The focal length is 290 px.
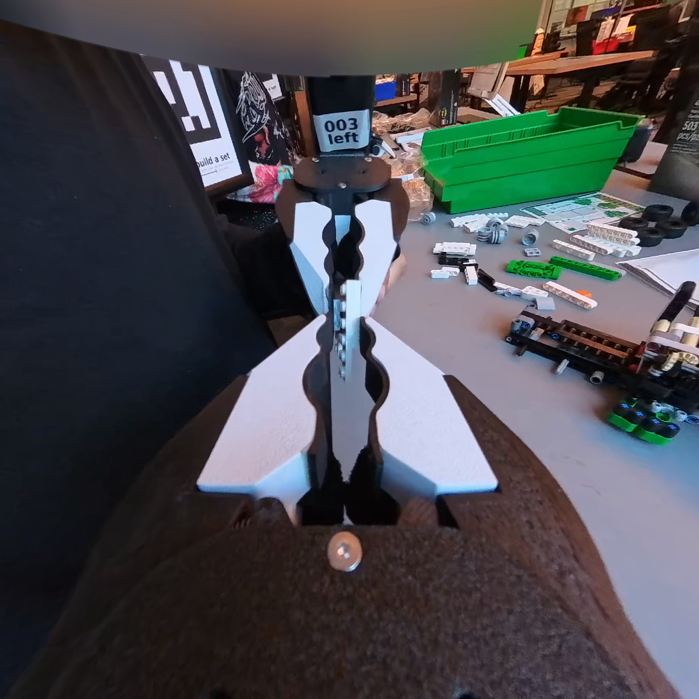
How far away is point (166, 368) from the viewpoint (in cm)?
18.6

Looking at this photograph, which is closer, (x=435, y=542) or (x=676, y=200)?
(x=435, y=542)

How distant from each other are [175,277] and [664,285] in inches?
17.97

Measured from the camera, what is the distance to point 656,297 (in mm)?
301

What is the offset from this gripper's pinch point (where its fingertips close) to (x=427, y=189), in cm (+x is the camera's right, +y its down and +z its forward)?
(13.5, -26.1, 35.4)

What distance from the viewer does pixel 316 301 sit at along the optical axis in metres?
0.16

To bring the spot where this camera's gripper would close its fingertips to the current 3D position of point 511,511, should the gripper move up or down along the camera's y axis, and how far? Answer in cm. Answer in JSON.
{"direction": "down", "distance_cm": 4.8}

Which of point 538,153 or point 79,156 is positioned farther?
point 538,153

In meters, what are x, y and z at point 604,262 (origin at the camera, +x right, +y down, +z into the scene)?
(0.312, -0.107, 0.358)

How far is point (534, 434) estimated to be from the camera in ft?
0.70

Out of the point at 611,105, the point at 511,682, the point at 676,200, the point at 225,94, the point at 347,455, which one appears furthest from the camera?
the point at 611,105

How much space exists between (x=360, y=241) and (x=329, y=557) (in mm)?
165

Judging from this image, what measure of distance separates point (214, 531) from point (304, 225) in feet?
0.57

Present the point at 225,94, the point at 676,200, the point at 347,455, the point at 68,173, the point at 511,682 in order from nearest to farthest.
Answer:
the point at 511,682
the point at 68,173
the point at 347,455
the point at 676,200
the point at 225,94

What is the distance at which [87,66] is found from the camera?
0.528 ft

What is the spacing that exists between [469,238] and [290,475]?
1.570 ft

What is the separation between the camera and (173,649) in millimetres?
40

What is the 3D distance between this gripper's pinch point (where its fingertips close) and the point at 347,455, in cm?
11.9

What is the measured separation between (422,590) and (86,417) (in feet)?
0.55

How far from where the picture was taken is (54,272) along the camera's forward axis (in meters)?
0.14

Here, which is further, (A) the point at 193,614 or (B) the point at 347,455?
(B) the point at 347,455

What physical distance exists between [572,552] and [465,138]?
29.98 inches

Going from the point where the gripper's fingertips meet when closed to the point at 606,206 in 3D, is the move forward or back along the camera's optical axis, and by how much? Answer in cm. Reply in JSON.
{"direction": "forward", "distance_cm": 31.4}

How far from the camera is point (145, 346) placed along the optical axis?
0.568 feet

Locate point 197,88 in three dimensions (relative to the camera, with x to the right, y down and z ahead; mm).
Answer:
(-263, -451, 507)

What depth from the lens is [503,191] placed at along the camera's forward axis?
1.653 ft

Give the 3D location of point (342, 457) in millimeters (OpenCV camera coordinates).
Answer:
(-6, 82, 222)
